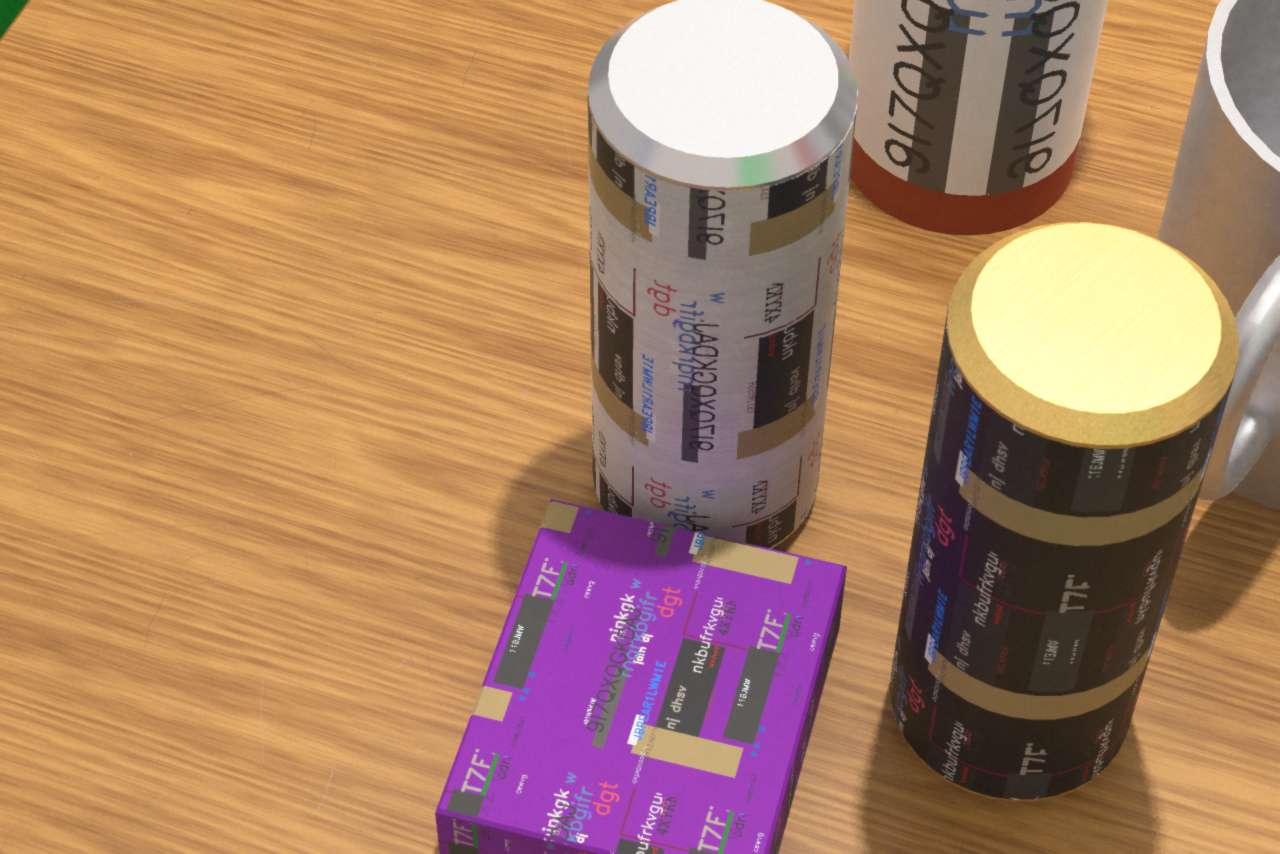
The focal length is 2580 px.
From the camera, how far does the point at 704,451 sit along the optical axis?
55.8cm

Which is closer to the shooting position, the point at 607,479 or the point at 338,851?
the point at 338,851

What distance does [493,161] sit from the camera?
2.212ft

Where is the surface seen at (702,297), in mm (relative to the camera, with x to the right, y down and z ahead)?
(13, -26, 517)

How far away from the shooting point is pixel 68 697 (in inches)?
22.57

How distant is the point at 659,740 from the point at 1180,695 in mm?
123

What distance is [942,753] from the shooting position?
0.550 metres

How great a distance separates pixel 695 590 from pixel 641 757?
0.043m

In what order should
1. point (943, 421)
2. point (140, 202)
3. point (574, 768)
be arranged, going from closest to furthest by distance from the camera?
point (943, 421)
point (574, 768)
point (140, 202)

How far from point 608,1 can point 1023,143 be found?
137mm

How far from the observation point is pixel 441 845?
538 millimetres

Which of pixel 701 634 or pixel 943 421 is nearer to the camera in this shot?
pixel 943 421

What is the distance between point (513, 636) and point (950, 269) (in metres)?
0.168

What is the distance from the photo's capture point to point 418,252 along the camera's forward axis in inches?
25.78

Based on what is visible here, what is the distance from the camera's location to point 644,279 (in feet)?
1.706

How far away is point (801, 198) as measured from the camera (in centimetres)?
50.1

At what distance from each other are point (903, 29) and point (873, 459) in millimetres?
103

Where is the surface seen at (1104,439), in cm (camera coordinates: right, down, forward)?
(8.2, 0.2, 45.4)

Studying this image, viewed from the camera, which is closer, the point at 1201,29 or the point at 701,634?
the point at 701,634

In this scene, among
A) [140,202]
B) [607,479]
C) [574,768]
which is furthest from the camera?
[140,202]

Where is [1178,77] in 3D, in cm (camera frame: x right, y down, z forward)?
(14.5, -9.4, 69.5)

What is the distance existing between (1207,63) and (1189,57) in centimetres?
14.9

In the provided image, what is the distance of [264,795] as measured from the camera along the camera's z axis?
55.8 centimetres
